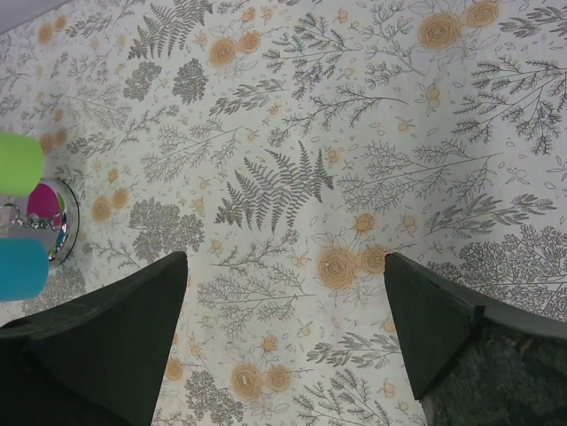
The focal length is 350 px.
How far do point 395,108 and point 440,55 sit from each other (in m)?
0.07

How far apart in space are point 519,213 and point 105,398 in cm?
34.7

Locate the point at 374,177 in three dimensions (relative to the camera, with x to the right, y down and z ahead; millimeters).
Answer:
(92, -41, 366)

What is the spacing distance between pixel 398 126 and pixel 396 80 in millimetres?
51

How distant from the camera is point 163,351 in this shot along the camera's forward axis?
0.12 metres

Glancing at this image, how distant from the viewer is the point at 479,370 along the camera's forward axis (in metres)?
0.08

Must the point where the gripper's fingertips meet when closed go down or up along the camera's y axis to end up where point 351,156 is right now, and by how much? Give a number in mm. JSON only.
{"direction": "up", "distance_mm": 84}

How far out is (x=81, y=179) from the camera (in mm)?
540

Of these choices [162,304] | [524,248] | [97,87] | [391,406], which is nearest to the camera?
[162,304]

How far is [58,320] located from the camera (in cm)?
7.7

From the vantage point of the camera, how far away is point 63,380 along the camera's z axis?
0.07 metres

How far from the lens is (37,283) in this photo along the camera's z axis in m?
0.43

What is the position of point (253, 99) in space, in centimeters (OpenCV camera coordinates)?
(-4.1, -14.5, 43.1)

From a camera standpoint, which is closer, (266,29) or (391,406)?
(391,406)

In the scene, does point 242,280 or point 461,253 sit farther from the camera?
point 242,280

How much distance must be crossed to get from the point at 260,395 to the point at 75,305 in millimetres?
357

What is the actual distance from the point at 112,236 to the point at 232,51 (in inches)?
12.26

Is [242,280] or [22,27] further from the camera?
[22,27]

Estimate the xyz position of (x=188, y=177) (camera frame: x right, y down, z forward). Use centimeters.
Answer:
(-13.0, -5.2, 46.0)

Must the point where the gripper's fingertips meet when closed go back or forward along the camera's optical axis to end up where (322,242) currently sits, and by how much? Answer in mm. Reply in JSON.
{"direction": "forward", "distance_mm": 233}

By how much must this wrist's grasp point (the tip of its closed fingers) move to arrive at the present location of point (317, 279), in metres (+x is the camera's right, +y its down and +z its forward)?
(0.035, 0.049, 0.232)

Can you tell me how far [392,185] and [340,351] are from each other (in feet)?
0.59

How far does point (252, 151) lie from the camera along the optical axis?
0.42 m

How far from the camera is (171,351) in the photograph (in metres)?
0.45

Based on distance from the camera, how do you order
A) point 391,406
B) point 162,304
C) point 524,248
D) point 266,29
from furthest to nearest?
point 266,29
point 391,406
point 524,248
point 162,304

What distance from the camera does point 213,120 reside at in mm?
452

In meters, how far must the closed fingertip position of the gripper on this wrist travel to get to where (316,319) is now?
0.25
